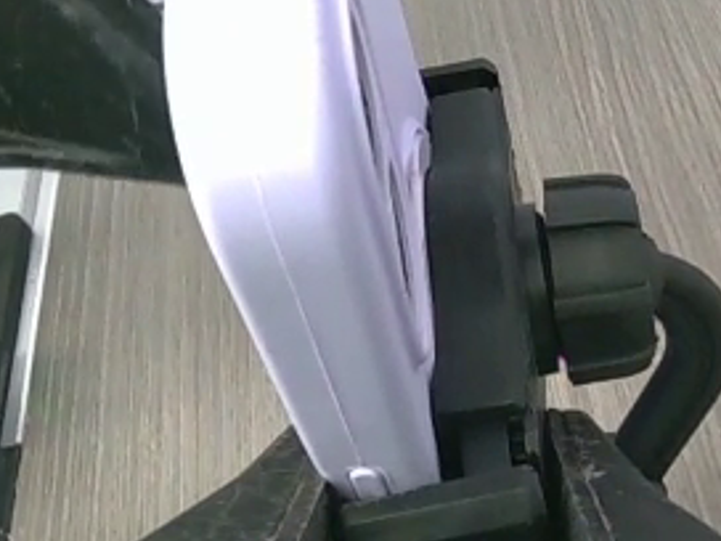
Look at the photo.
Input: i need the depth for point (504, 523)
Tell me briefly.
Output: Looks like 0.105 m.
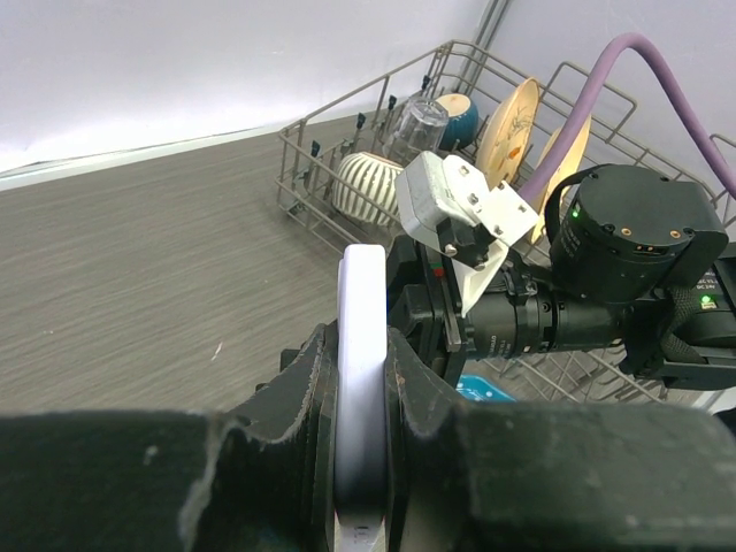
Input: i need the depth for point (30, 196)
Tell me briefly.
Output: Looks like 0.575 m.
